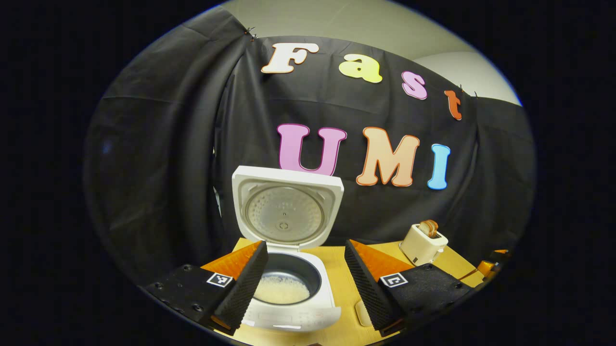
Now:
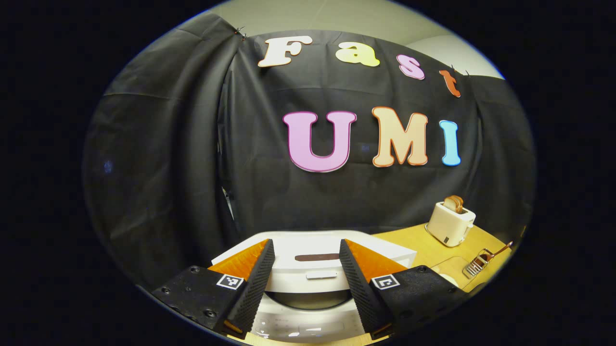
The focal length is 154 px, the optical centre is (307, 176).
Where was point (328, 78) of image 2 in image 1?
[327, 91]
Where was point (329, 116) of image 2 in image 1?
[320, 132]
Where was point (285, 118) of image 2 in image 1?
[279, 128]
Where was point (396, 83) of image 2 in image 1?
[394, 102]
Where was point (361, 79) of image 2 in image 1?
[359, 95]
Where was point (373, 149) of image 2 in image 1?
[358, 168]
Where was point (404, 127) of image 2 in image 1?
[393, 149]
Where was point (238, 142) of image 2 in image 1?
[232, 148]
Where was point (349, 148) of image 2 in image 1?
[335, 165]
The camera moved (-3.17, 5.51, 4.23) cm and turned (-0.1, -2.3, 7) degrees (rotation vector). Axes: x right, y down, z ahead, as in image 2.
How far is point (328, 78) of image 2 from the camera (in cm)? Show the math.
Same point in image 1: (327, 91)
Lens distortion: too large to triangulate
Depth by eye ≈ 53.6 cm
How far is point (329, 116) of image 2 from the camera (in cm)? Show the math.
Same point in image 1: (320, 132)
Lens distortion: too large to triangulate
Depth by eye ≈ 57.1 cm
